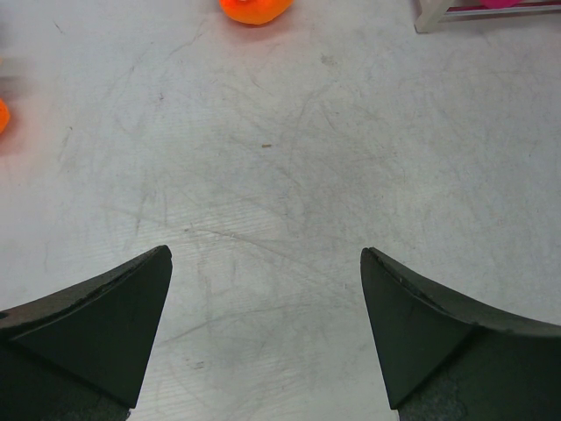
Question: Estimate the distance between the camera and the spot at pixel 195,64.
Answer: approximately 37.7 cm

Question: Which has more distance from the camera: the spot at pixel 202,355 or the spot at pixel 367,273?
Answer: the spot at pixel 202,355

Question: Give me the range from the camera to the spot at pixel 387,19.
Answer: approximately 42.1 cm

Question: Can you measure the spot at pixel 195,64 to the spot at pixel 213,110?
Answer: approximately 5.7 cm

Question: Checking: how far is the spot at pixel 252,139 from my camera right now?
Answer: approximately 37.1 cm

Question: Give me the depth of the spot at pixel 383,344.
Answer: approximately 11.8 cm

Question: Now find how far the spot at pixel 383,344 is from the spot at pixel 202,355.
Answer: approximately 25.4 cm

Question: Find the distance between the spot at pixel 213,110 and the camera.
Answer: approximately 37.1 cm

